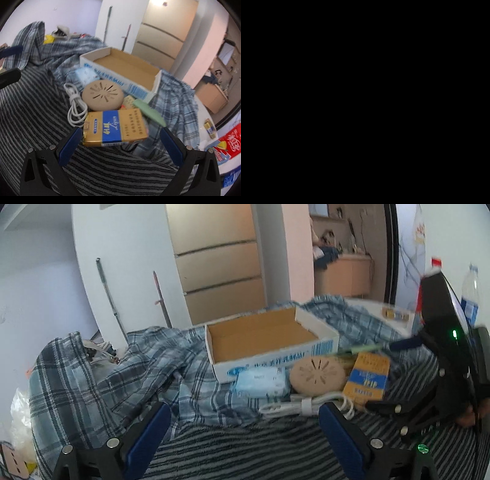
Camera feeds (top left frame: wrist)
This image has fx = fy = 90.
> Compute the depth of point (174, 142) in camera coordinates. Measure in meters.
0.072m
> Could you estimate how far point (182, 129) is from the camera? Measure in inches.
7.3in
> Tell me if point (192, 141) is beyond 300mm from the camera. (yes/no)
no
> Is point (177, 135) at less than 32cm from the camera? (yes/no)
yes
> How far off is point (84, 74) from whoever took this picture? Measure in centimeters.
21.1cm
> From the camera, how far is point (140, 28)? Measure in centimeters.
79.6cm
